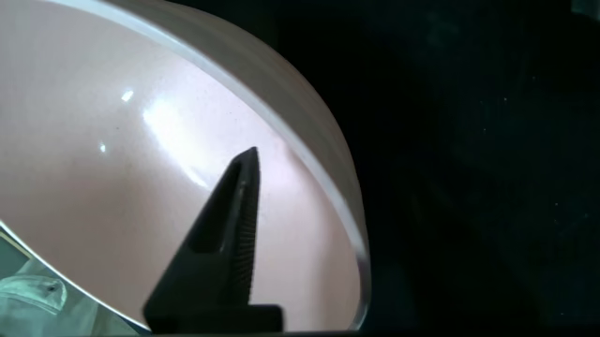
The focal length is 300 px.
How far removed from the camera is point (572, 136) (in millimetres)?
106

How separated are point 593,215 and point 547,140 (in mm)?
41

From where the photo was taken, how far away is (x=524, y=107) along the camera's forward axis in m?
0.105

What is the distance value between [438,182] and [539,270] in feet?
0.225

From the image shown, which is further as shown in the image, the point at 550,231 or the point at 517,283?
the point at 517,283

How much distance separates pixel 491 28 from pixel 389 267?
4.94 inches

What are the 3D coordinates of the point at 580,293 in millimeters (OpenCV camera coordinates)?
(135, 60, 142)

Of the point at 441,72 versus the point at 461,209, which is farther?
the point at 461,209

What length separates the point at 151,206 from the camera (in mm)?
173

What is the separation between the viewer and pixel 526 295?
152 millimetres

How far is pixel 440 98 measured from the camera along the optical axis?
11.2 cm

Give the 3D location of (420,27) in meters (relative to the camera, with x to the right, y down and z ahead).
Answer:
(0.042, -0.047, 0.101)

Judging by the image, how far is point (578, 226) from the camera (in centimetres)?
12.4

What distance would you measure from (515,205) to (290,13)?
0.121 metres

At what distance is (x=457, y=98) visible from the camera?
0.110 m

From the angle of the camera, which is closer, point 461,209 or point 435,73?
point 435,73

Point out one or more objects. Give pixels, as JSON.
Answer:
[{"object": "pink bowl", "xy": [112, 168]}]

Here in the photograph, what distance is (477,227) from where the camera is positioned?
0.139 m
